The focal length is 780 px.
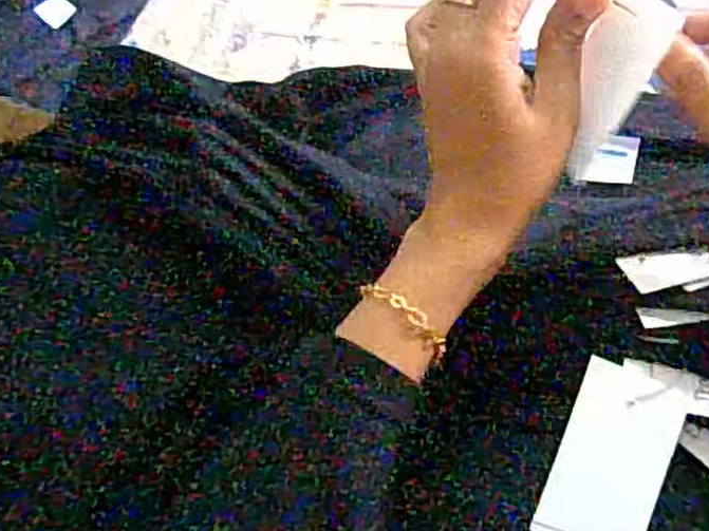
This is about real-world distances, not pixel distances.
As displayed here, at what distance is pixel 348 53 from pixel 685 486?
368 mm

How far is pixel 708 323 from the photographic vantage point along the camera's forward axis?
349mm

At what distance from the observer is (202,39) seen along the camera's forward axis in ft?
1.908

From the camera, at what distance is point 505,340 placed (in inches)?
14.51

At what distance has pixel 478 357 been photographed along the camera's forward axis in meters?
0.369

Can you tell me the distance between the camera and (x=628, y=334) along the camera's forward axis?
0.358m

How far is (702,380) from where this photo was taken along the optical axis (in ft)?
1.145

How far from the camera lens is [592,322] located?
0.364 m

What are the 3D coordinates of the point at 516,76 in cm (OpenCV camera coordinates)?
(6.4, -7.5, 29.8)

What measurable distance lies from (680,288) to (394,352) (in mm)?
140

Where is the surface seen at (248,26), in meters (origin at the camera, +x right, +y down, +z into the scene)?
(-0.080, -0.183, 0.585)

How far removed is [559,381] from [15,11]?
72.8 centimetres

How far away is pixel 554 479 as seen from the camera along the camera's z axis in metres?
0.353

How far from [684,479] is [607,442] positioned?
0.036 metres

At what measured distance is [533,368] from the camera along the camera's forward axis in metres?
0.367

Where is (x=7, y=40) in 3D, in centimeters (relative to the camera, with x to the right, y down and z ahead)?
(-36.2, -23.9, 83.0)
